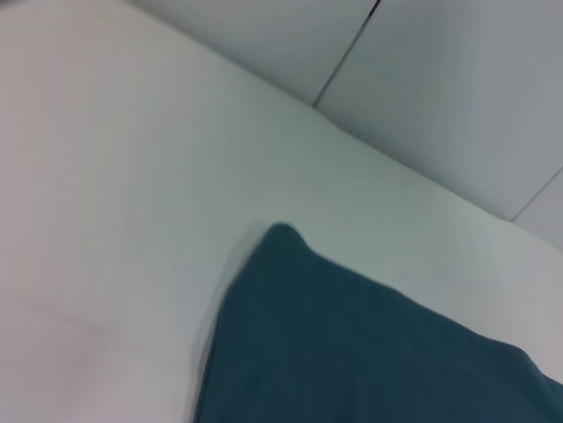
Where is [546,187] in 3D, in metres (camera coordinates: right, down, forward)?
(0.435, -0.045, 0.868)

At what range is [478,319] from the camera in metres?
0.575

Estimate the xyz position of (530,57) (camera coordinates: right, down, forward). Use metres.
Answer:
(0.357, -0.221, 0.761)

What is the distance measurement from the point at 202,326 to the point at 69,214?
0.121 m

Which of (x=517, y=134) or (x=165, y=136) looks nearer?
(x=165, y=136)

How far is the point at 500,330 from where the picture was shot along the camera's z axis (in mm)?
585

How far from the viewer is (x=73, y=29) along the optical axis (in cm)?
60.4

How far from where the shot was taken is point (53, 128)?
440 millimetres

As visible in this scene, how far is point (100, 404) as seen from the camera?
276 mm

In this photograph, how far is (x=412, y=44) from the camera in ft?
2.506

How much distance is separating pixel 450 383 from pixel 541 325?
26.1 centimetres

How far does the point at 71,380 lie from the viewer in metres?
0.278

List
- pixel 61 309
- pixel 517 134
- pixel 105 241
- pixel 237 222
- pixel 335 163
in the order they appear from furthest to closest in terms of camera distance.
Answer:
pixel 517 134, pixel 335 163, pixel 237 222, pixel 105 241, pixel 61 309

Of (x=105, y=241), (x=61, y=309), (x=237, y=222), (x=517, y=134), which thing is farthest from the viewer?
(x=517, y=134)

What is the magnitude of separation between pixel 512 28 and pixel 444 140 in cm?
17.9

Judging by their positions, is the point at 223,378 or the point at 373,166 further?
the point at 373,166

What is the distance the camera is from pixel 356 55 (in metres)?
0.783

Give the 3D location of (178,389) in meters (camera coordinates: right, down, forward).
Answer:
(-0.055, 0.099, 0.307)

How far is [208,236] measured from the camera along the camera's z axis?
1.428ft

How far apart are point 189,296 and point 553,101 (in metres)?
0.668

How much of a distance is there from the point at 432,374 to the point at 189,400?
23.3 cm

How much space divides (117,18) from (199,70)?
122 mm

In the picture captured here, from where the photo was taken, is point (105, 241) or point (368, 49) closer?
point (105, 241)
